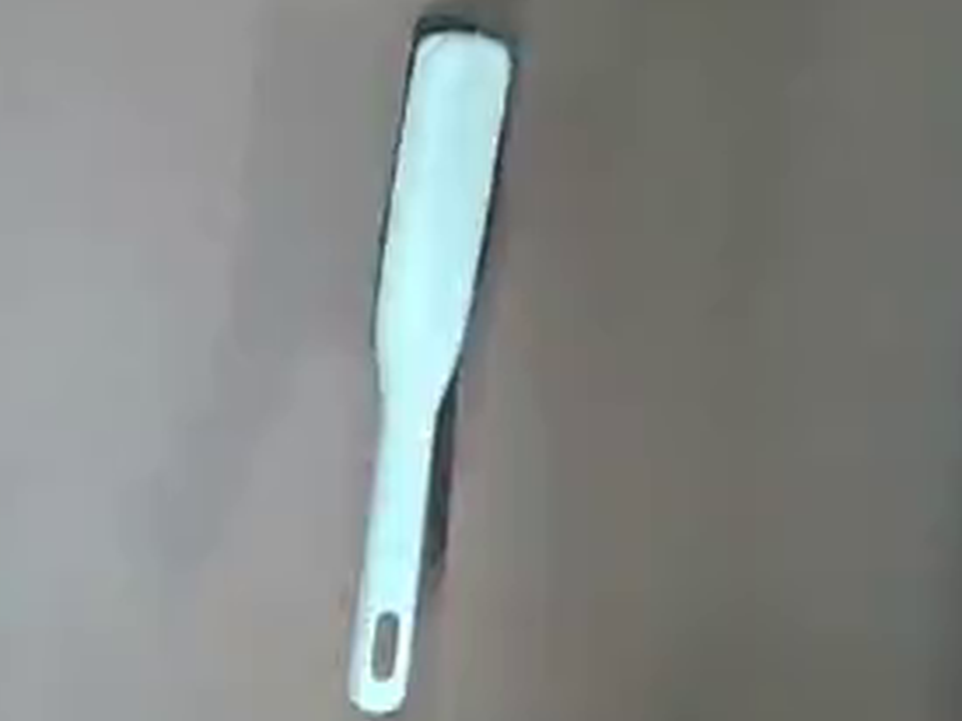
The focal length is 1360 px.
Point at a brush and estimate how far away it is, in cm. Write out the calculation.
Location: (418, 348)
Edges: (374, 360), (461, 372)
Size in the image = √((461 - 374)² + (372 - 360)²) = 88 px
Actual size ≈ 3.6 cm
Distance = focal length × actual size / size in the image = 1360 × 3.6 / 88 = 55.6 cm
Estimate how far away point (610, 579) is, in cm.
63.1
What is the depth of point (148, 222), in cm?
59.3
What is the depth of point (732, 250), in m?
0.597
